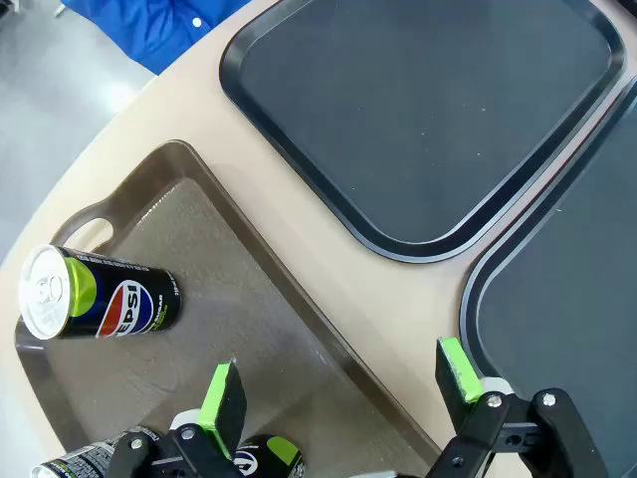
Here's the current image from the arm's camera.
Pixel (192, 313): less than 100 millimetres from camera? Reply YES or NO. Answer: NO
Pixel (179, 216) is how far from the camera? Answer: In this image, the depth of pixel (179, 216) is roughly 266 millimetres.
What depth would a depth sensor at the camera report for pixel (621, 168)? Answer: Seen from the camera, pixel (621, 168) lies at a depth of 220 millimetres.
From this vantage point, how far off is pixel (111, 349)? Answer: Seen from the camera, pixel (111, 349) lies at a depth of 264 millimetres.
what depth is pixel (134, 392) at Answer: Measured from the camera, pixel (134, 392) is 257 millimetres away.
How far is pixel (467, 76) from me, looking through this camera? Answer: Pixel (467, 76) is at a depth of 245 millimetres.
Using depth, how far is pixel (621, 168) from pixel (111, 349)? Answer: The distance of pixel (621, 168) from pixel (111, 349) is about 458 millimetres.
